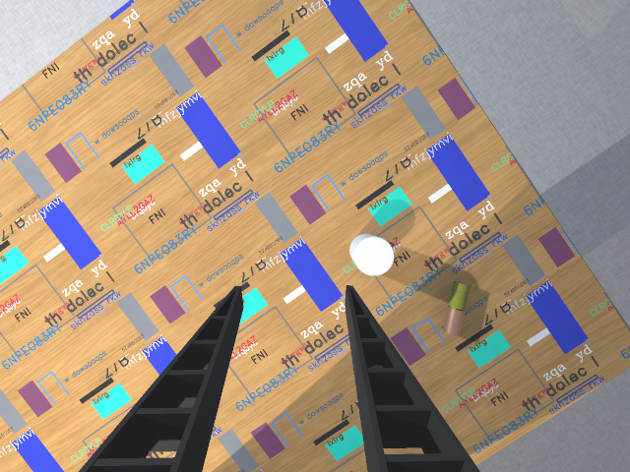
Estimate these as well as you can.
Question: Tell me how far into the scene the cylinder @ [371, 254] sits, measured from the camera. [m] Leave out the unit.
Answer: 0.377

Question: Give me the range from the camera to the battery @ [456, 308]. [m] Leave out the unit.
Answer: 0.428

Question: Estimate how far from the lens the point at [23, 63] is. [m] Leave out the unit.
Answer: 1.277

Question: The point at [584, 191] or the point at [365, 135], farther from camera?
Answer: point at [584, 191]

